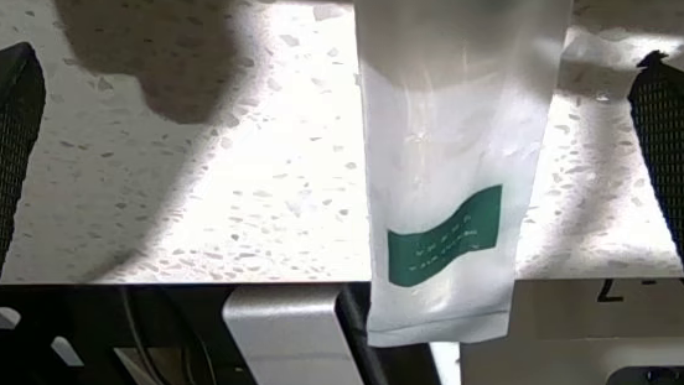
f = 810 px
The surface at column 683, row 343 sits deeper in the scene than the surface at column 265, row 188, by 0.089 m.
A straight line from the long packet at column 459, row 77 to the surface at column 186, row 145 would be 0.075 m long.
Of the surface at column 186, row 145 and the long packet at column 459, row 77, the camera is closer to the long packet at column 459, row 77.
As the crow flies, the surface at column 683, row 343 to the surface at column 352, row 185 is 0.154 m.
